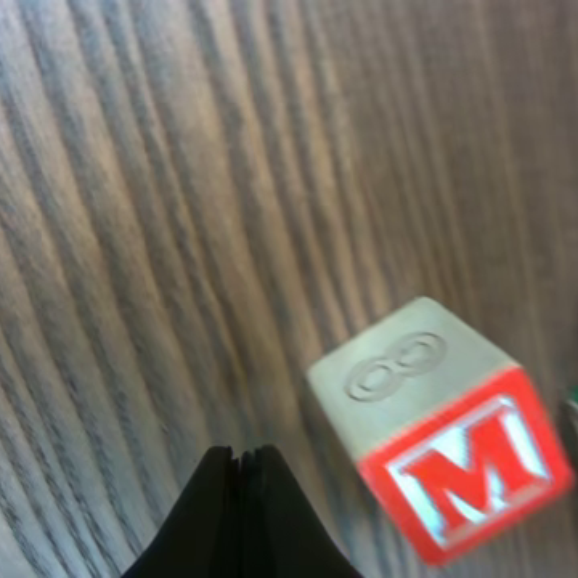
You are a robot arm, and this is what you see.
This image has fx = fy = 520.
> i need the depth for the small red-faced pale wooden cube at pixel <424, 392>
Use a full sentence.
In camera coordinates, the small red-faced pale wooden cube at pixel <424, 392> has a depth of 8.6 cm.
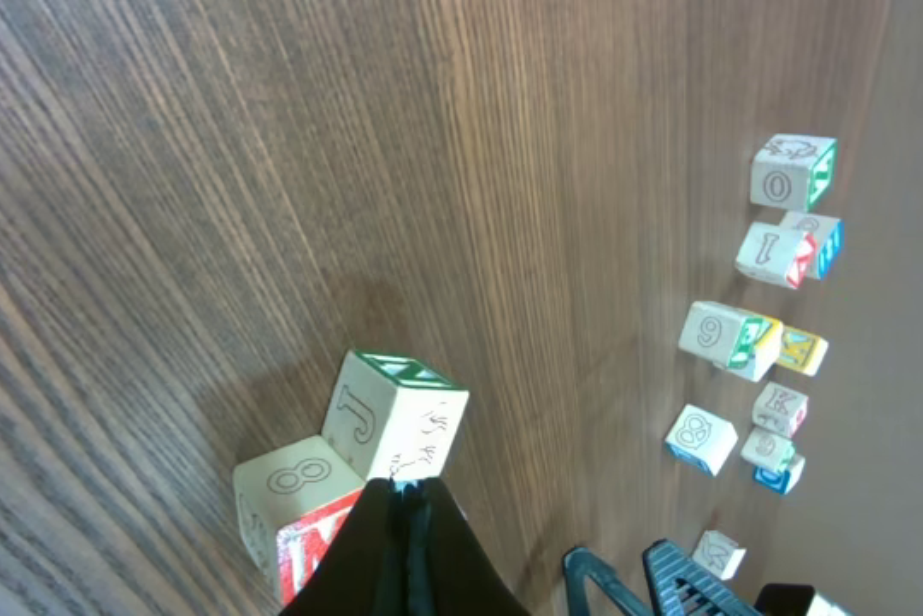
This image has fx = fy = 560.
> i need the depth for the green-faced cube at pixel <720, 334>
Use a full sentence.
In camera coordinates, the green-faced cube at pixel <720, 334> has a depth of 30.7 cm.
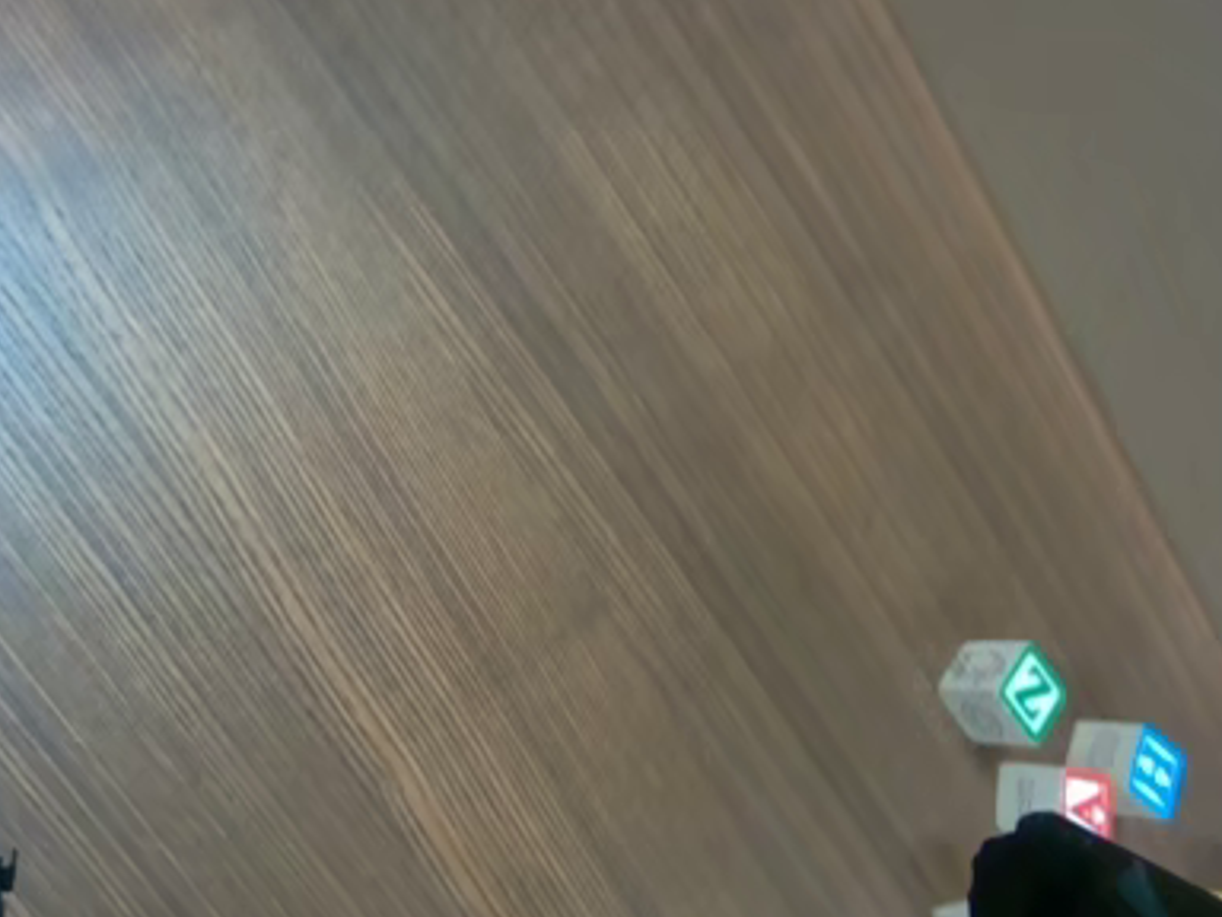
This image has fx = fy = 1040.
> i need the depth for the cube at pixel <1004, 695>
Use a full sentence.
In camera coordinates, the cube at pixel <1004, 695> has a depth of 39.0 cm.
